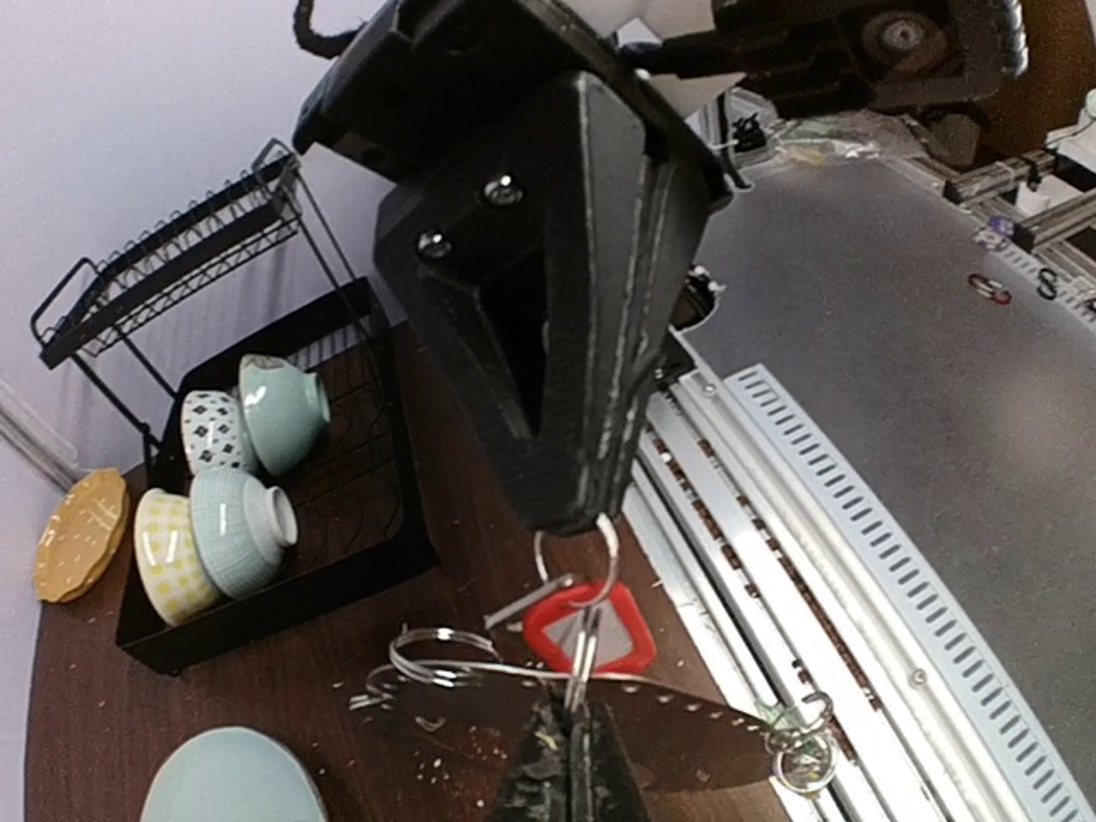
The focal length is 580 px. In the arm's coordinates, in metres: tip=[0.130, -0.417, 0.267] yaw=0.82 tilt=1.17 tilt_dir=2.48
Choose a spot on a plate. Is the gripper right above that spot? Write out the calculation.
Plate: at (230, 774)
Going straight down, the gripper lands at: (673, 805)
Gap right in the picture ≈ -0.314 m
Gap up in the picture ≈ 0.000 m
Picture right, in the arm's axes = (cos(yaw), sin(yaw)) = (cos(0.82), sin(0.82)) = (0.682, 0.731)
Picture up, in the arm's axes = (-sin(yaw), cos(yaw)) = (-0.731, 0.682)
Move = gap right × picture right + gap up × picture up = -0.314 × (0.682, 0.731) + 0.000 × (-0.731, 0.682) = (-0.214, -0.230) m
Goal = tip + move = (0.130, -0.417) + (-0.214, -0.230) = (-0.084, -0.647) m
Length of the move = √((-0.214)² + (-0.230)²) = 0.314 m
Lined up (within 0.02 m)? 0.314 ≥ 0.02, so no
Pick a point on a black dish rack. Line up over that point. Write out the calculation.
Black dish rack: at (355, 488)
Going straight down, the gripper lands at: (673, 805)
Gap right in the picture ≈ -0.254 m
Gap up in the picture ≈ 0.261 m
Picture right, in the arm's axes = (cos(yaw), sin(yaw)) = (cos(0.82), sin(0.82)) = (0.682, 0.731)
Picture up, in the arm's axes = (-sin(yaw), cos(yaw)) = (-0.731, 0.682)
Move = gap right × picture right + gap up × picture up = -0.254 × (0.682, 0.731) + 0.261 × (-0.731, 0.682) = (-0.364, -0.008) m
Goal = tip + move = (0.130, -0.417) + (-0.364, -0.008) = (-0.234, -0.425) m
Length of the move = √((-0.364)² + (-0.008)²) = 0.364 m
Lined up before the move (within 0.02 m)? 0.364 ≥ 0.02, so no
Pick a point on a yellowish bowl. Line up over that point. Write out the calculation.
Yellowish bowl: at (180, 591)
Going straight down, the gripper lands at: (673, 805)
Gap right in the picture ≈ -0.347 m
Gap up in the picture ≈ 0.123 m
Picture right, in the arm's axes = (cos(yaw), sin(yaw)) = (cos(0.82), sin(0.82)) = (0.682, 0.731)
Picture up, in the arm's axes = (-sin(yaw), cos(yaw)) = (-0.731, 0.682)
Move = gap right × picture right + gap up × picture up = -0.347 × (0.682, 0.731) + 0.123 × (-0.731, 0.682) = (-0.327, -0.170) m
Goal = tip + move = (0.130, -0.417) + (-0.327, -0.170) = (-0.197, -0.587) m
Length of the move = √((-0.327)² + (-0.170)²) = 0.369 m
Lined up before the move (within 0.02 m)? 0.369 ≥ 0.02, so no
